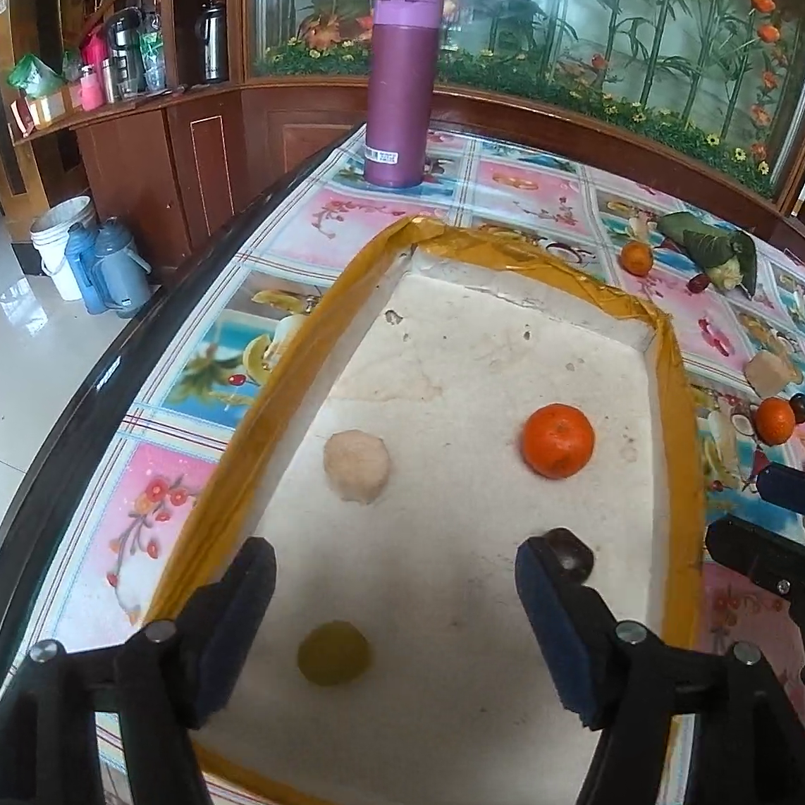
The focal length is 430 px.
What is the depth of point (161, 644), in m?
0.067
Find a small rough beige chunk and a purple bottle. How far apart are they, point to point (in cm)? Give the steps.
Small rough beige chunk: at (355, 458), depth ~ 18.2 cm
Purple bottle: at (406, 146), depth ~ 35.4 cm
Offset in the image plane ~ 28.7 cm
Depth offset = 35.4 - 18.2 = 17.2 cm
Distance = sqrt(offset in the image plane**2 + depth offset**2) = sqrt(28.7**2 + 17.2**2) = 33.5 cm
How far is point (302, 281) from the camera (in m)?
0.278
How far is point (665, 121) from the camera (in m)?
0.843
